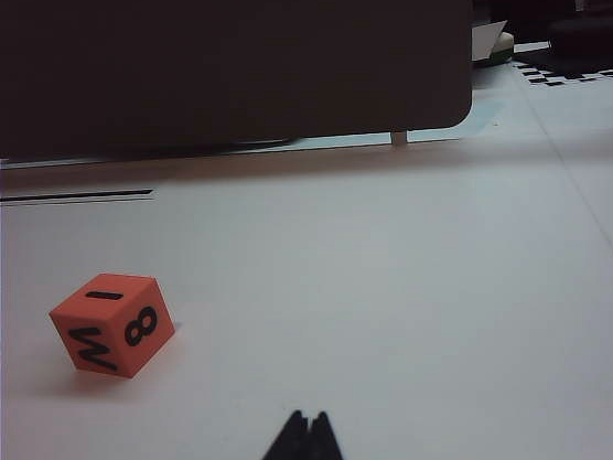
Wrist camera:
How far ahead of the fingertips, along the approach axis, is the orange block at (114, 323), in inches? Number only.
7
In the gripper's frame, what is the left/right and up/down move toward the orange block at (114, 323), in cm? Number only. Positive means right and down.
(-16, 14)
